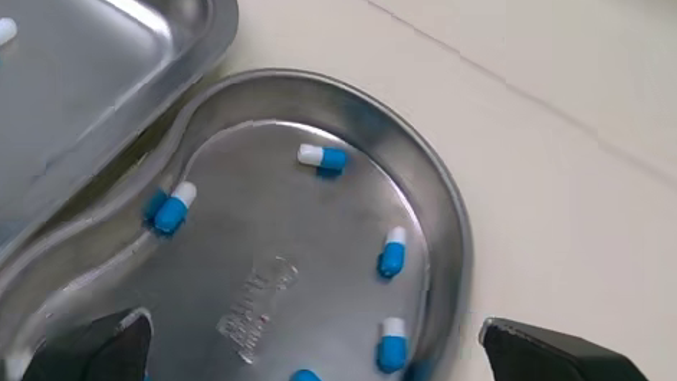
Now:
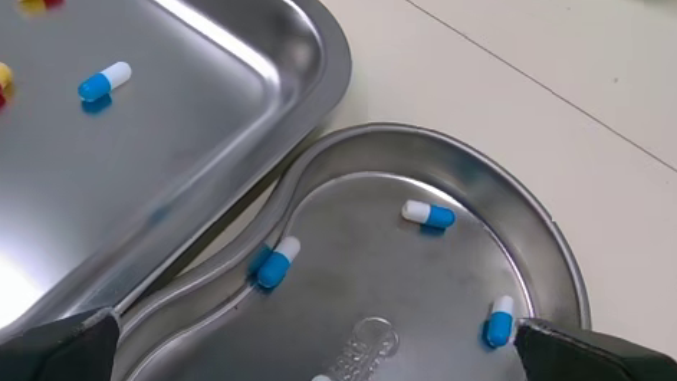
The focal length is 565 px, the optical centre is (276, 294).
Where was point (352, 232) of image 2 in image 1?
[249, 176]
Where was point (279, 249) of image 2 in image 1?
[175, 194]
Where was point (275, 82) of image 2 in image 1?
[166, 35]
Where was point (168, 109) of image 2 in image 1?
[58, 66]
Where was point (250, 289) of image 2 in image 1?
[148, 234]
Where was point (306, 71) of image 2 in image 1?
[195, 22]
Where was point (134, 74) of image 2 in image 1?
[20, 29]
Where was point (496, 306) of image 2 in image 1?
[389, 238]
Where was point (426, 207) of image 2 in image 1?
[319, 150]
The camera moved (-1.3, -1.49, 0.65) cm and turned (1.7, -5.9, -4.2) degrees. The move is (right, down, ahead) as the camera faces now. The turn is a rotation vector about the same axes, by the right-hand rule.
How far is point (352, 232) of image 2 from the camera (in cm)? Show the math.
Match in image 1: (249, 176)
Lens distortion: small
Corrected for the turn = (249, 176) rotated by (-1.7, 5.9, 4.2) degrees = (315, 194)
Disparity in y = 194 − 232 = -38 px
Pixels from centre = 194 − 294 = -100 px
Depth = (focal length × move down − pixels from centre × move ahead) ÷ disparity = (565 × (-1.49) − (-100) × 0.65) ÷ (-38) = (-841.85 − (-65)) ÷ (-38) = -776.85 ÷ (-38) = 20.4 cm
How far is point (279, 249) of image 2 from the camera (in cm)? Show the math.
Match in image 1: (175, 194)
Lens distortion: small
Corrected for the turn = (175, 194) rotated by (-1.7, 5.9, 4.2) degrees = (241, 207)
Disparity in y = 207 − 249 = -42 px
Pixels from centre = 207 − 294 = -87 px
Depth = (focal length × move down − pixels from centre × move ahead) ÷ disparity = (565 × (-1.49) − (-87) × 0.65) ÷ (-42) = (-841.85 − (-56.55)) ÷ (-42) = -785.3 ÷ (-42) = 18.7 cm
